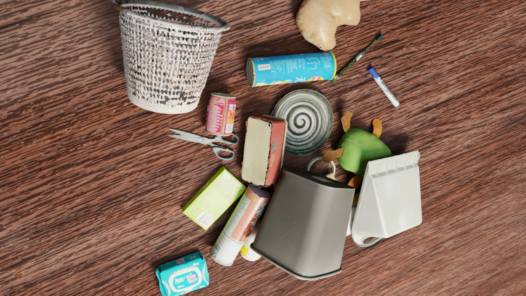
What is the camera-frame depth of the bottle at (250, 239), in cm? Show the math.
Edges: (257, 222), (257, 259)
Actual span across the view ≈ 10.3 cm
Apparent span = 259 - 222 = 37 px
Focal length ≈ 380 px
Distance = focal length × actual span / apparent span = 380 × 10.3 / 37 = 105.8 cm
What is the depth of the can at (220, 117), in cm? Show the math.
Edges: (223, 93), (218, 135)
Actual span across the view ≈ 10.2 cm
Apparent span = √((223 - 218)² + (135 - 93)²) = 42 px
Distance = focal length × actual span / apparent span = 380 × 10.2 / 42 = 92.3 cm
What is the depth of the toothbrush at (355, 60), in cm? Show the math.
Edges: (330, 82), (383, 34)
Actual span across the view ≈ 18.7 cm
Apparent span = √((383 - 330)² + (82 - 34)²) = 72 px
Distance = focal length × actual span / apparent span = 380 × 18.7 / 72 = 98.7 cm
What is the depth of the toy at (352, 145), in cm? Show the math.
Edges: (380, 120), (339, 164)
Actual span across the view ≈ 16.4 cm
Apparent span = √((380 - 339)² + (164 - 120)²) = 60 px
Distance = focal length × actual span / apparent span = 380 × 16.4 / 60 = 103.9 cm
